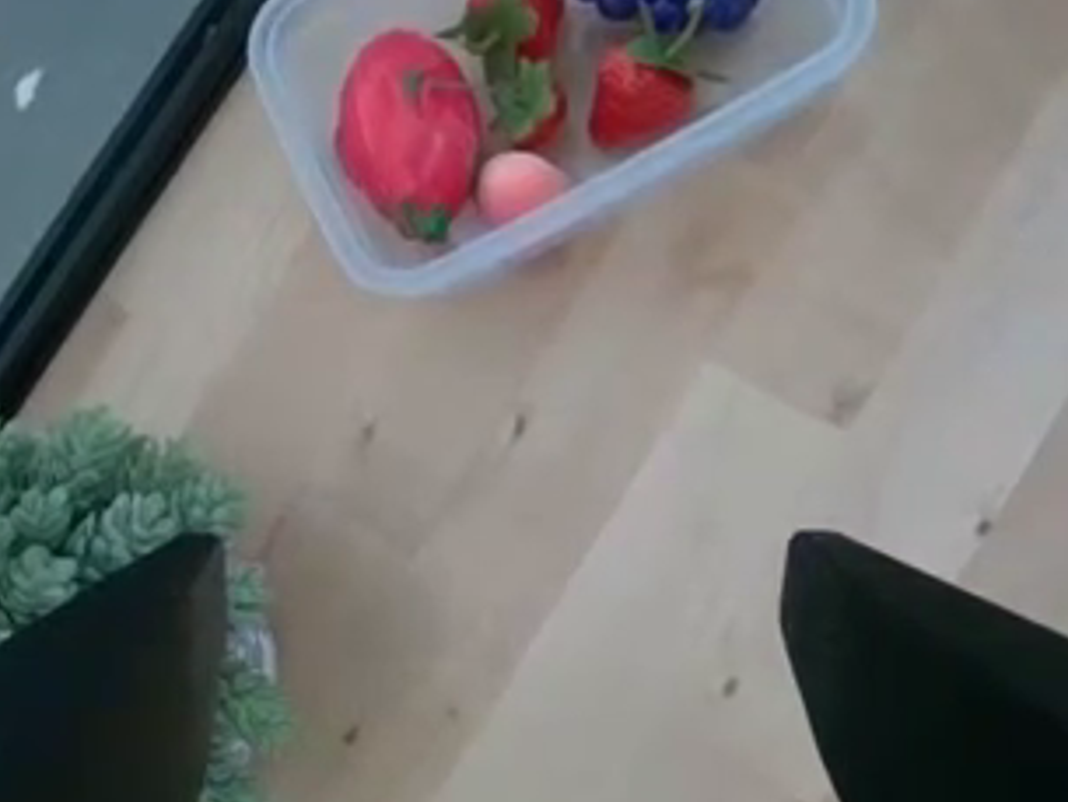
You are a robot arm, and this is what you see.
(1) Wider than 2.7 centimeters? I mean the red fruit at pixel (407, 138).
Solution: Yes
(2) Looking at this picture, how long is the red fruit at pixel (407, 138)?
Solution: The longest side of the red fruit at pixel (407, 138) is approximately 6.3 centimeters.
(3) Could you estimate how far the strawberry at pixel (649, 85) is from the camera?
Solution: The camera is separated from the strawberry at pixel (649, 85) by 34.7 centimeters.
